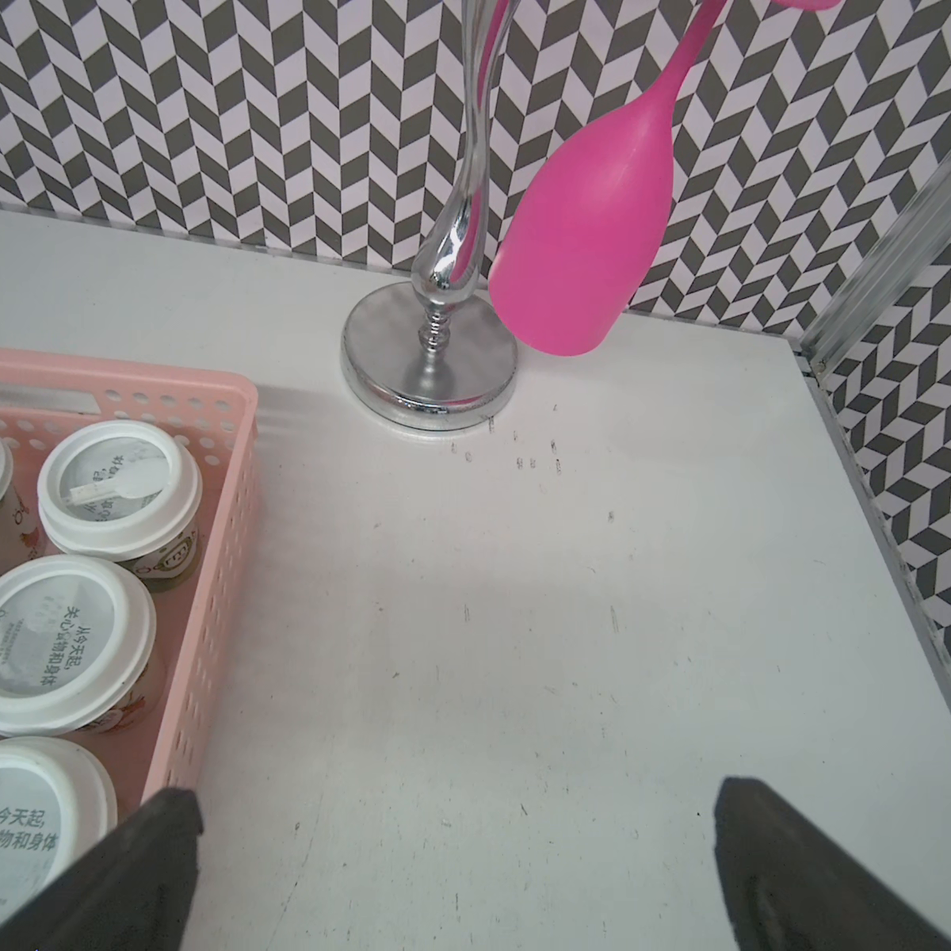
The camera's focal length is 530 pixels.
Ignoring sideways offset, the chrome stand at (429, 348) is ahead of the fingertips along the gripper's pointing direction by 37.5 cm.
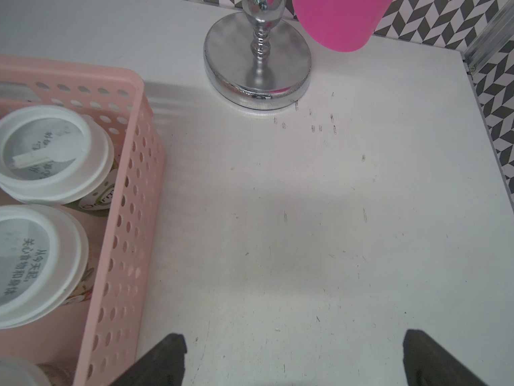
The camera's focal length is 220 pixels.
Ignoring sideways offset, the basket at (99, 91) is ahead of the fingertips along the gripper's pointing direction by 14.7 cm.
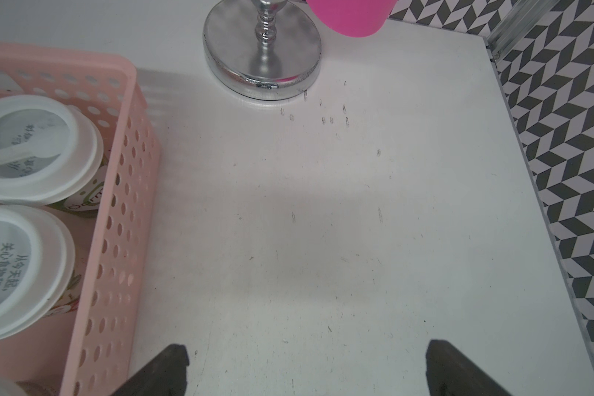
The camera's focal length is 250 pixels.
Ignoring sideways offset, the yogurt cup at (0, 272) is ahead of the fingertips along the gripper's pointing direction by 5.1 cm.
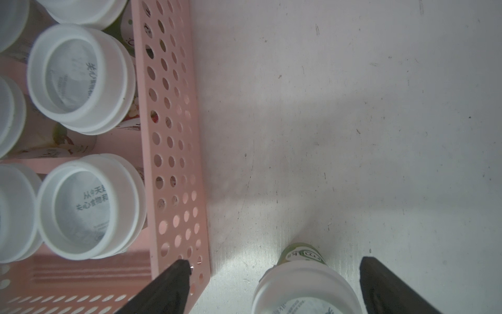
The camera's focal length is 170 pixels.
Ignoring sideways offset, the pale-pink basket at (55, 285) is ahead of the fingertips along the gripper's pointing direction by 6.2 cm.
